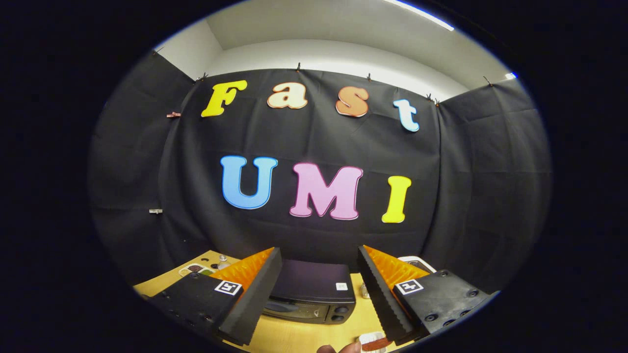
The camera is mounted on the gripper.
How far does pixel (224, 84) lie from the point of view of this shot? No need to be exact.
Looks like 779 millimetres.
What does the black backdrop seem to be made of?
It seems to be made of fabric.
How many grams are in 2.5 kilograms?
2,500 grams.
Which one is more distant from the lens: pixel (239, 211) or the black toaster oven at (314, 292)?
That's pixel (239, 211).
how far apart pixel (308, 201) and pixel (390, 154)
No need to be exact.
I'd say 529 millimetres.
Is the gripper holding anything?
No, its jaws are open and nothing is held between them.
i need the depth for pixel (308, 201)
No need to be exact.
Roughly 788 millimetres.
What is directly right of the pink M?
A yellow letter I.
